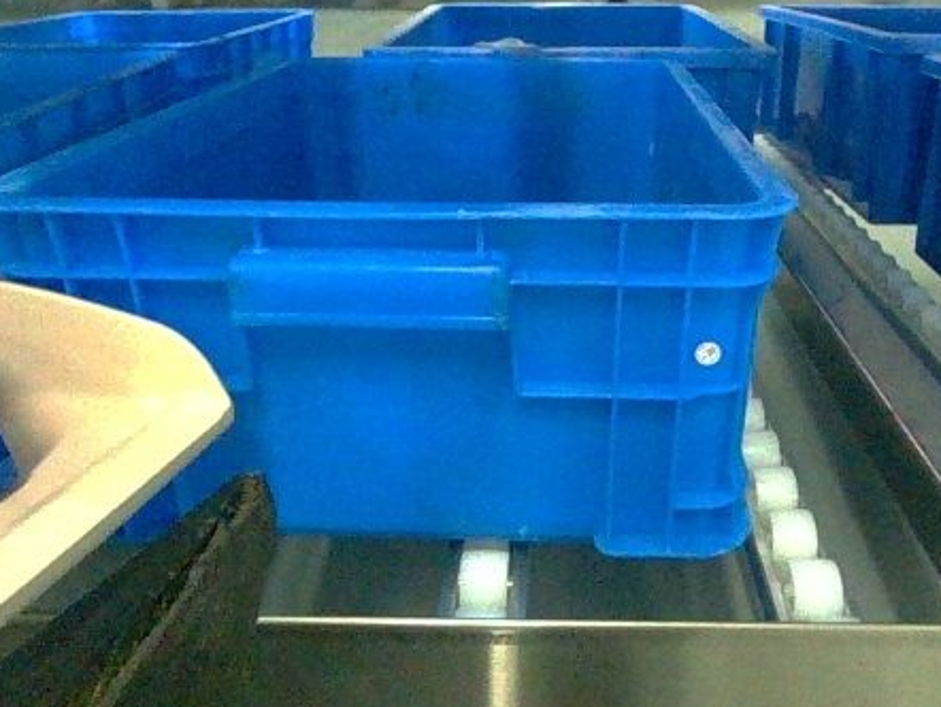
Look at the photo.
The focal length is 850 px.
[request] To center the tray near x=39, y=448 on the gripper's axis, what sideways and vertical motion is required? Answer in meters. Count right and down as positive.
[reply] -0.203, 0.135
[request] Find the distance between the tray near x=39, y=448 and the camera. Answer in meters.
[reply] 0.322
